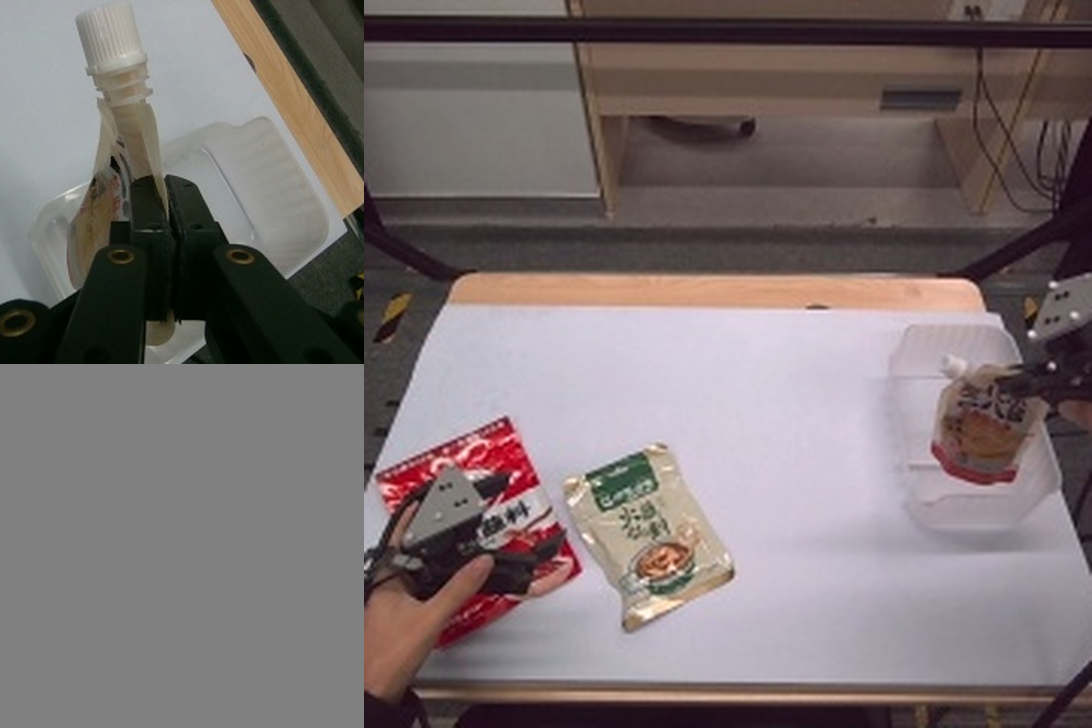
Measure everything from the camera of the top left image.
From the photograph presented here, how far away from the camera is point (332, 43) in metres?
1.521

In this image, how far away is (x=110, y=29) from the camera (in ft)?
0.286

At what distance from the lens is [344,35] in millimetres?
1564

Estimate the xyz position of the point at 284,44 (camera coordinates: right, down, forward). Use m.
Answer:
(0.407, -0.557, 1.408)

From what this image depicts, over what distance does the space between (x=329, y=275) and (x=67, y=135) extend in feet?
3.796

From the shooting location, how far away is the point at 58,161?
0.315 metres

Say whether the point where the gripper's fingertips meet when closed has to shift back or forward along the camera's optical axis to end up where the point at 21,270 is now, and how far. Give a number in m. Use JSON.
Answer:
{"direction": "forward", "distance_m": 0.165}

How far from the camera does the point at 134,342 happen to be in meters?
0.049

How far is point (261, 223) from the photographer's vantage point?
380 millimetres

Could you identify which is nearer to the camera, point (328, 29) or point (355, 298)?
point (355, 298)

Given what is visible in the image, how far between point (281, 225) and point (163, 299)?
300mm

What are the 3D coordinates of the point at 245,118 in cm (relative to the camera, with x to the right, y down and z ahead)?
(7.6, -7.8, 42.4)

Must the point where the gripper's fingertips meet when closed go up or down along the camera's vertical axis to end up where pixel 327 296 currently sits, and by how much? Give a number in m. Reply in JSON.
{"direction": "down", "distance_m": 0.383}

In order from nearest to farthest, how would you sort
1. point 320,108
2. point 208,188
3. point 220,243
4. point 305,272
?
point 220,243 → point 208,188 → point 305,272 → point 320,108

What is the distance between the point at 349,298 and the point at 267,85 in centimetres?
103.0

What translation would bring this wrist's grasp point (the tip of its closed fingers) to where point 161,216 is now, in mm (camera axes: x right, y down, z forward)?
(3, 2, -27)

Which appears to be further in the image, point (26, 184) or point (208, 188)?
point (208, 188)

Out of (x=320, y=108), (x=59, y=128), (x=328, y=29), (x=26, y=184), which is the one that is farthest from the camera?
(x=328, y=29)

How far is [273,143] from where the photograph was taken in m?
0.326

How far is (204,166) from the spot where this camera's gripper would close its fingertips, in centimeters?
27.0

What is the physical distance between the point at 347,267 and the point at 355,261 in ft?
0.138

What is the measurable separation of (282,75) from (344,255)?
97.9 cm

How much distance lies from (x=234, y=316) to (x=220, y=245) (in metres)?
0.019

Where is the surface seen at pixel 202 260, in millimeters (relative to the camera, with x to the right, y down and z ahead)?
(4, 18, 79)

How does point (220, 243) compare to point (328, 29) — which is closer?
point (220, 243)

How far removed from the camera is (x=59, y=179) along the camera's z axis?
0.311 meters

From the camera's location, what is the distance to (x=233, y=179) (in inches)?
15.14
